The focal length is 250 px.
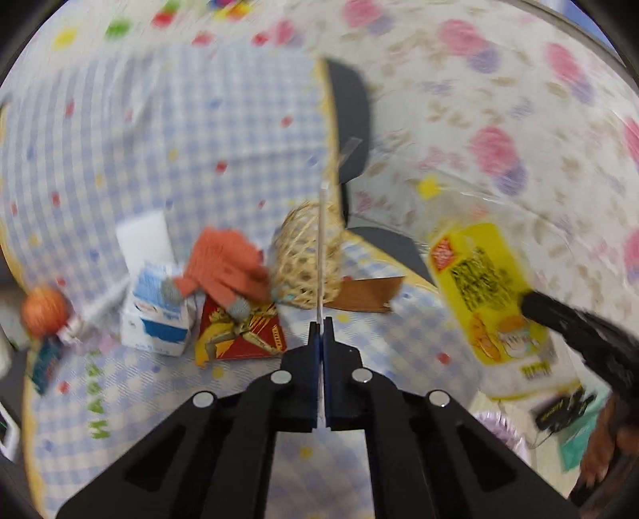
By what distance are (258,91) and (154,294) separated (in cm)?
31.9

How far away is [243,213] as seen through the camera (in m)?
0.361

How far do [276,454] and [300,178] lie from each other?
384 mm

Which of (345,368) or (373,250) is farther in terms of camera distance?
(373,250)

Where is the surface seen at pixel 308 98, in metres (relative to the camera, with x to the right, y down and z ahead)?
(-0.016, -0.291, 0.345)

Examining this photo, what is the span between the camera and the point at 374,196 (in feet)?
1.950

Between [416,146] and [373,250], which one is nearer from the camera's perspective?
[373,250]

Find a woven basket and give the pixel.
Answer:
(307, 255)

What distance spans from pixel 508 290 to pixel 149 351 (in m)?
0.309

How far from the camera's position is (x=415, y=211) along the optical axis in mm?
552

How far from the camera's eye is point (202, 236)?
26.8 centimetres

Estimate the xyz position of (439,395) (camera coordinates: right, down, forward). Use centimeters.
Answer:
(3.7, 3.9, 6.3)

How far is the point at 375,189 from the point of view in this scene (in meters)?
0.584

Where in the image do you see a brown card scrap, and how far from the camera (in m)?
(366, 293), 0.291 m

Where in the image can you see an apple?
(43,311)

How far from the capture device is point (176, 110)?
23.4 cm

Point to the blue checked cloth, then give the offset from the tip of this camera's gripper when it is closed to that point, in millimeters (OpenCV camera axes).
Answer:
(159, 139), offset (-205, -202, 106)

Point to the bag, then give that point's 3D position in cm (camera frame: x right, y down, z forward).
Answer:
(485,291), at (12.4, 1.6, 15.3)

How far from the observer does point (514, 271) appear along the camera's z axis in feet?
0.430

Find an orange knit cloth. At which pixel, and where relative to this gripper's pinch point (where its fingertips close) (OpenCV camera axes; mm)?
(227, 263), offset (-107, -42, 145)

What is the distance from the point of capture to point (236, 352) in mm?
201

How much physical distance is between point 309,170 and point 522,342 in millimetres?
387

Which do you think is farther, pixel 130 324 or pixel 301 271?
pixel 301 271
